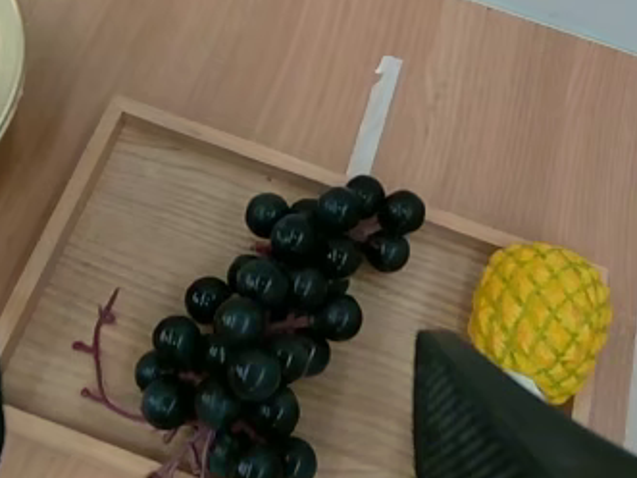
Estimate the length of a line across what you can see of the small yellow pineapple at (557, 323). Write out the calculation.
Actual span ≈ 5.5 cm
Endpoints: (486, 272), (597, 352)
Span in pixels = √((597 - 486)² + (352 - 272)²) = 137 px
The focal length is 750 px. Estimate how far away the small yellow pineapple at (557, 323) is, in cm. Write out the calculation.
Distance from the camera = focal length · actual span / span in pixels = 750 · 5.5 / 137 = 30.1 cm
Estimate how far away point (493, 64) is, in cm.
43.6
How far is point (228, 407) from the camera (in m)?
0.288
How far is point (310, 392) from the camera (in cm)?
33.9
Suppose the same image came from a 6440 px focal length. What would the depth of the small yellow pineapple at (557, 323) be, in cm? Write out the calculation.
Distance from the camera = focal length · actual span / span in pixels = 6440 · 5.5 / 137 = 258.5 cm
